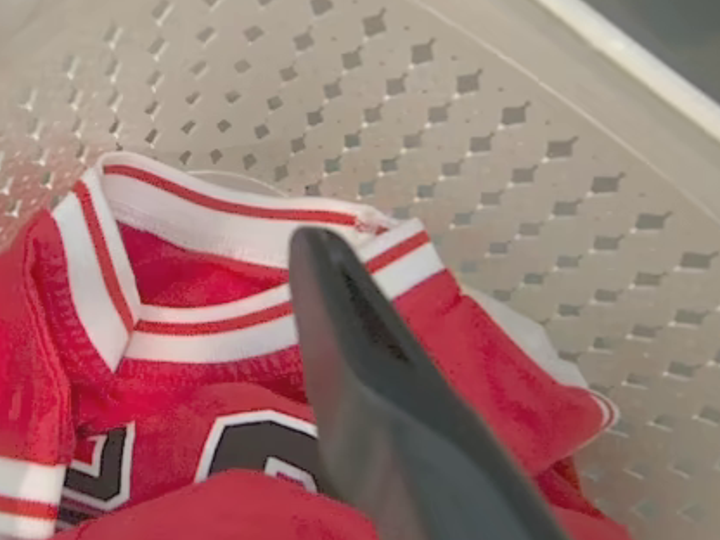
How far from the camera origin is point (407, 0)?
0.191 meters

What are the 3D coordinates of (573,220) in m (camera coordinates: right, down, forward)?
(0.049, -0.012, 0.226)

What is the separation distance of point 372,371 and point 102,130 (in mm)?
142

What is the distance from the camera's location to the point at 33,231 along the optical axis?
0.184 meters

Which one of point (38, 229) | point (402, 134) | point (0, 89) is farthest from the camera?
point (402, 134)

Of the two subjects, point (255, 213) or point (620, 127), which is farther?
point (255, 213)

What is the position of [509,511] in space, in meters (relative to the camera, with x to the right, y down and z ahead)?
(0.011, 0.019, 0.074)

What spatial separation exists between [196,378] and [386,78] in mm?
88

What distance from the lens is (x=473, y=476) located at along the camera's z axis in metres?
0.076

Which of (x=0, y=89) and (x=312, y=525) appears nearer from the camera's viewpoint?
(x=0, y=89)

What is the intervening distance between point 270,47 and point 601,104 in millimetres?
73

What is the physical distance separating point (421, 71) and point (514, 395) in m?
0.080

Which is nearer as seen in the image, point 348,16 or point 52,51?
point 52,51

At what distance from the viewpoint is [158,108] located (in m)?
0.215

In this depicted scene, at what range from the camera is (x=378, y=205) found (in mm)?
245

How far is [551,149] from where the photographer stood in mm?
213

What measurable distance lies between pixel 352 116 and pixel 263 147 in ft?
0.093

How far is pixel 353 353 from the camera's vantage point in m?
0.088

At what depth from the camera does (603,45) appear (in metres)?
0.184

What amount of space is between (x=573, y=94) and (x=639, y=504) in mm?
125

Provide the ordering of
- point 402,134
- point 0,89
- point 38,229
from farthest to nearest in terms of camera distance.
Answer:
point 402,134, point 38,229, point 0,89

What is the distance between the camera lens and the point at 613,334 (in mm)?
245

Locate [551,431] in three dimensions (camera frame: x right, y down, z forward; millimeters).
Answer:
(43, 38, 225)
